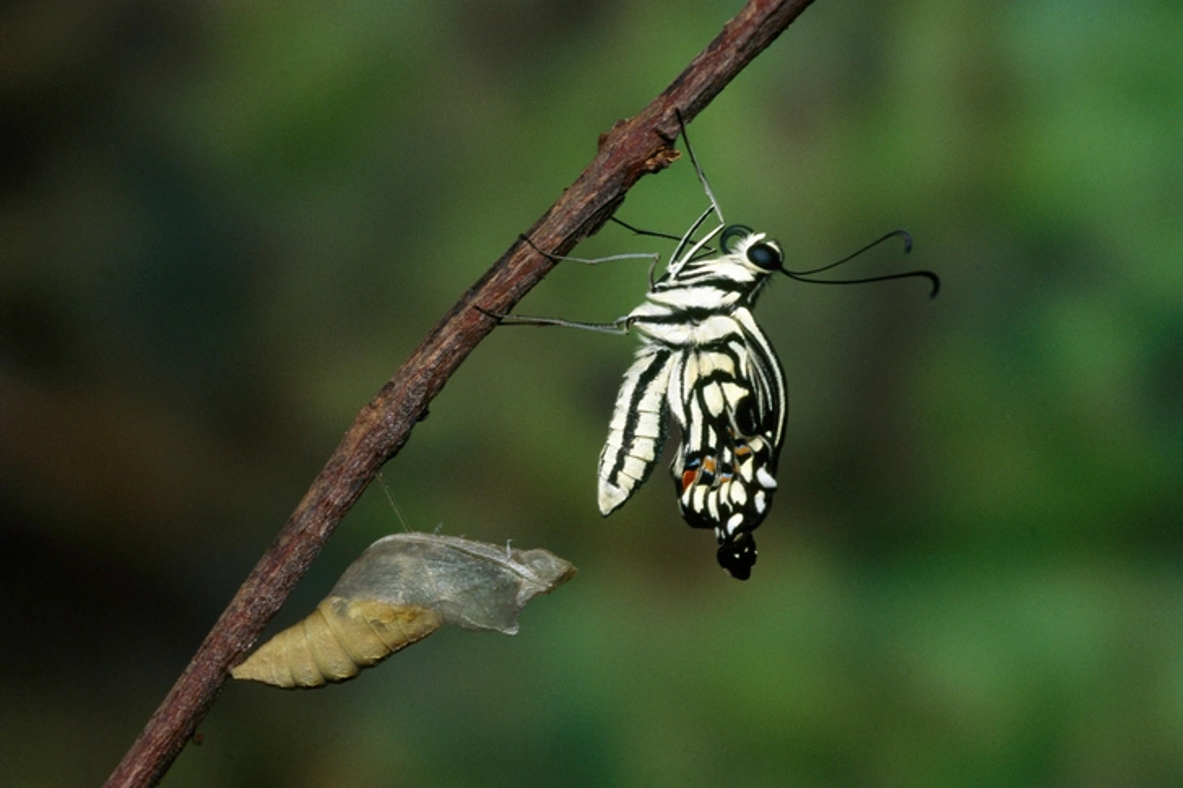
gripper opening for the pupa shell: 0.9 cm
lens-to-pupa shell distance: 12.1 cm
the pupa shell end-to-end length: 2.9 cm
